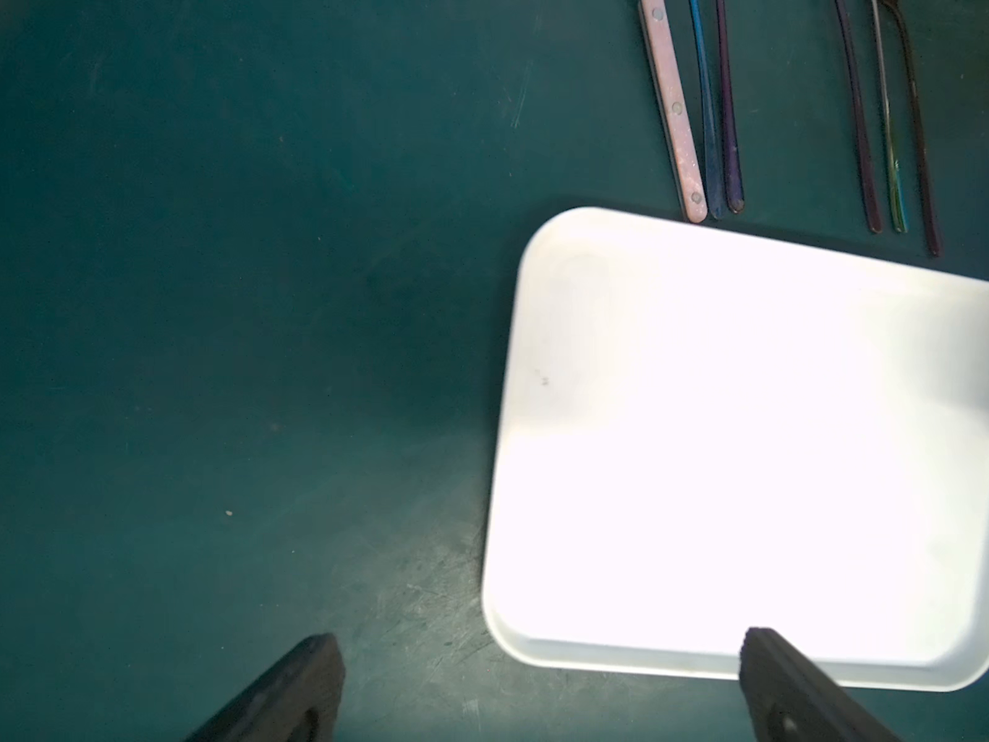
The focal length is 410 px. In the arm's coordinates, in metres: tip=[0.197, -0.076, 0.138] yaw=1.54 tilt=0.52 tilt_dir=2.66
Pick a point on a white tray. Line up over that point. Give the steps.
White tray: at (757, 462)
Going straight down, the gripper lands at: (484, 494)
Offset right in the picture ≈ 0.165 m
Offset up in the picture ≈ 0.011 m
Picture right, in the arm's axes = (cos(yaw), sin(yaw)) = (cos(1.54), sin(1.54)) = (0.031, 1.000)
Picture up, in the arm's axes = (-sin(yaw), cos(yaw)) = (-1.000, 0.031)
Move = offset right × picture right + offset up × picture up = 0.165 × (0.031, 1.000) + 0.011 × (-1.000, 0.031) = (-0.006, 0.165) m
New position = tip + move = (0.197, -0.076) + (-0.006, 0.165) = (0.191, 0.089) m
Distance to move = √((-0.006)² + 0.165²) = 0.165 m
Lined up before the move (within 0.02 m)? 0.165 ≥ 0.02, so no
